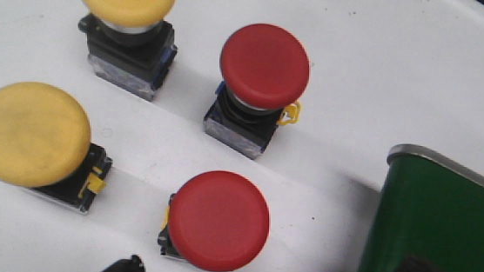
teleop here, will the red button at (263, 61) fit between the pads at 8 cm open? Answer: yep
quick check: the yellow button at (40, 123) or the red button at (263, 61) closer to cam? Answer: the yellow button
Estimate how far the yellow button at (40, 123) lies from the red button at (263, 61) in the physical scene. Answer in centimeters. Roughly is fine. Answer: 9 cm
